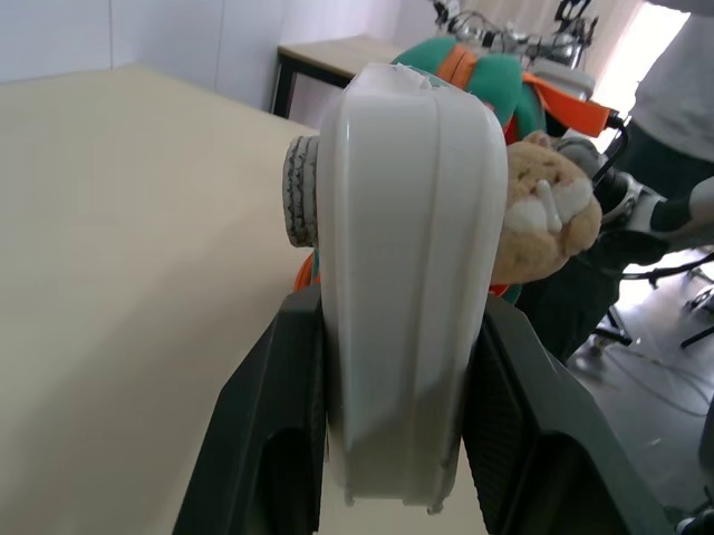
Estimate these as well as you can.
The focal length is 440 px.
Please tell me the depth of the surface at <402, 386> as seen from the camera.
Options: 3.5 cm | 28.8 cm | 7.1 cm | 14.3 cm
7.1 cm
What's the range from the camera to the box at <407, 279>?
Options: 9.6 cm | 6.6 cm
6.6 cm
What's the depth to the surface at <351, 341>?
Options: 21.1 cm | 37.1 cm | 12.0 cm | 6.8 cm
6.8 cm
Please tell me the depth of the surface at <349, 148> as seen from the camera.
Options: 31.1 cm | 6.5 cm | 14.2 cm
6.5 cm
I want to know how far the surface at <372, 253> is from the camera.
Options: 4.1 cm | 6.5 cm | 2.5 cm
6.5 cm
I want to know how far the surface at <414, 174> is from the camera.
Options: 6.4 cm | 30.3 cm | 13.9 cm
6.4 cm
The surface at <373, 344> — depth?
Options: 4.8 cm | 6.8 cm | 9.6 cm
6.8 cm
